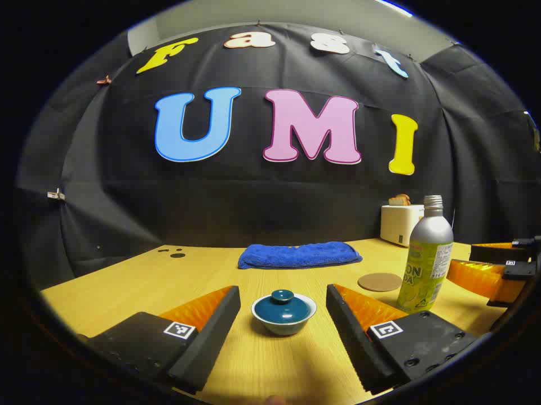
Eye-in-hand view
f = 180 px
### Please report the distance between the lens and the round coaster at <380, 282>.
Roughly 280 mm.

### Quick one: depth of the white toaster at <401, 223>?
Maybe 508 mm.

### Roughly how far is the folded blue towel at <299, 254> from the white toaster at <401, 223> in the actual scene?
385 mm or so.

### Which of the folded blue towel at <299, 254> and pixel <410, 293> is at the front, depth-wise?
Looks like pixel <410, 293>.

